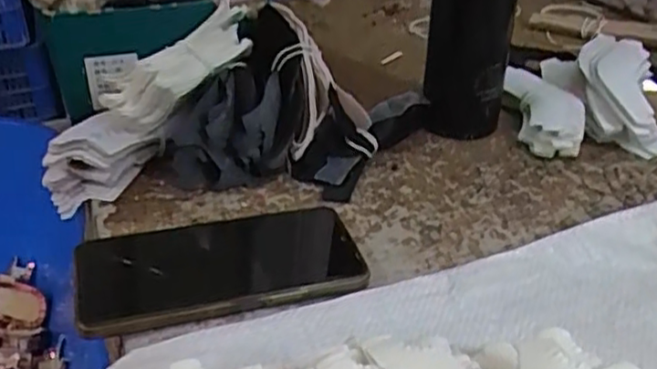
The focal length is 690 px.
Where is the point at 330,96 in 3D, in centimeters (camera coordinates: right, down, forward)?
(0.2, -6.7, 52.0)

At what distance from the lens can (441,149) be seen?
0.557m

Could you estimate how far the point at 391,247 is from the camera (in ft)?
1.444

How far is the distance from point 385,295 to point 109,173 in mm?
216

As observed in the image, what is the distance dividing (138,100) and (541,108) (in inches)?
12.69

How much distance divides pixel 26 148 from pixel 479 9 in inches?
17.32

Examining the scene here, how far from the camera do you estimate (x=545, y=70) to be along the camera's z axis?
0.661m

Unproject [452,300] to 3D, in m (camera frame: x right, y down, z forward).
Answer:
(0.070, 0.066, 0.391)

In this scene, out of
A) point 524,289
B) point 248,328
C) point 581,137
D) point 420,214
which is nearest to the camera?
point 248,328

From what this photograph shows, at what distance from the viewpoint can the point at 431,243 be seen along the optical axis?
0.446m

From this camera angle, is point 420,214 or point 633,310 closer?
point 633,310

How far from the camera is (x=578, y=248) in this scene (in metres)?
0.428

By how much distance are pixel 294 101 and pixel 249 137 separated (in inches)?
2.00

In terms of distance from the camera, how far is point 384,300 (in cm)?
38.7

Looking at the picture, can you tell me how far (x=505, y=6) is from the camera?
1.722 feet

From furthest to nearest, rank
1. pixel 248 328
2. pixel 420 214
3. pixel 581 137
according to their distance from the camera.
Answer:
pixel 581 137 → pixel 420 214 → pixel 248 328

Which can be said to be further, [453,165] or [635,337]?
[453,165]

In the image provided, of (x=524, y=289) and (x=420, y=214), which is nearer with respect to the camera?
(x=524, y=289)

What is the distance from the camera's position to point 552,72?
0.659m

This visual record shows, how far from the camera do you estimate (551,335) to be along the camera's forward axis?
301 millimetres

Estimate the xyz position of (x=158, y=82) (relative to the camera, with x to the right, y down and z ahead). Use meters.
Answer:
(-0.121, -0.072, 0.487)

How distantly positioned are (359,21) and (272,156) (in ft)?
1.200

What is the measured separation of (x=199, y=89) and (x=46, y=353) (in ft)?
0.875
